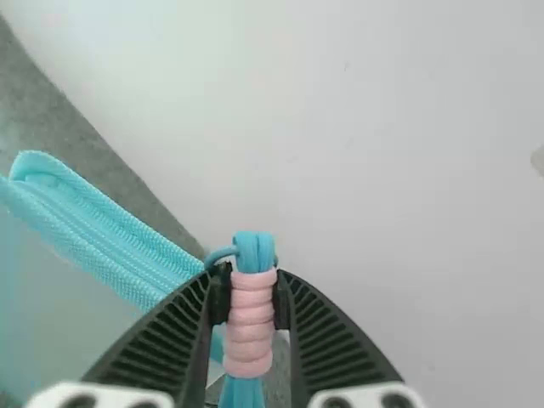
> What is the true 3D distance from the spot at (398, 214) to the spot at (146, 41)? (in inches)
14.1 in
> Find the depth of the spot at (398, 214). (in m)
0.412 m
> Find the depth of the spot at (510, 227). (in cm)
38.2 cm
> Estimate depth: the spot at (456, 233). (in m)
0.398 m
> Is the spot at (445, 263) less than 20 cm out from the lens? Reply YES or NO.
NO
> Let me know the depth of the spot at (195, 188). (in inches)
19.5 in
